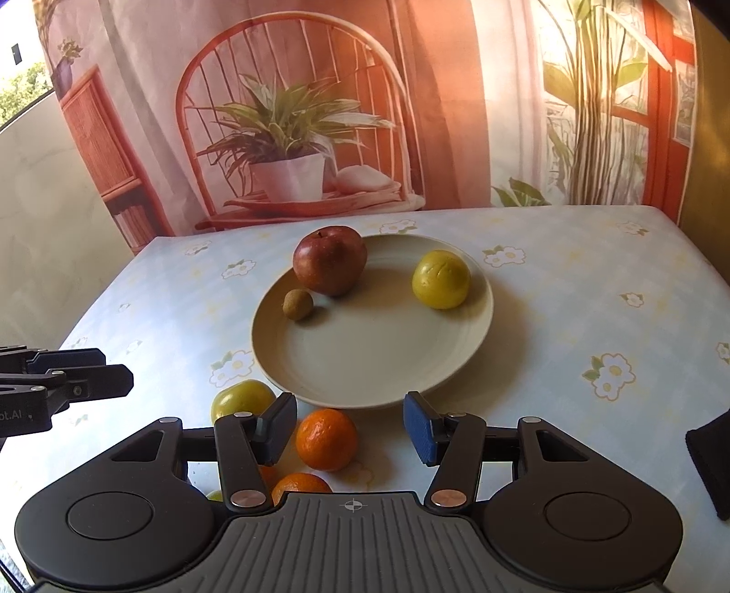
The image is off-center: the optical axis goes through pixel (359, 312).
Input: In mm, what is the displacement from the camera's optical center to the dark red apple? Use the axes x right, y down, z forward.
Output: (-14, -50, 286)
